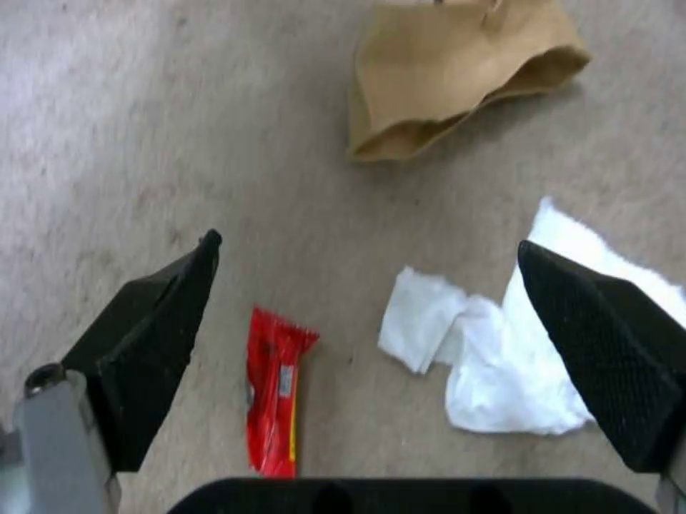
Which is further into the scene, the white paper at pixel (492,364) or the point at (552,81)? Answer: the point at (552,81)
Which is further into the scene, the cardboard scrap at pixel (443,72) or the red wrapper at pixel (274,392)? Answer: the cardboard scrap
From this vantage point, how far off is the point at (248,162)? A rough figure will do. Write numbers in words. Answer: eleven inches
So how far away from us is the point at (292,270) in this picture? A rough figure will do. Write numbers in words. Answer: nine inches
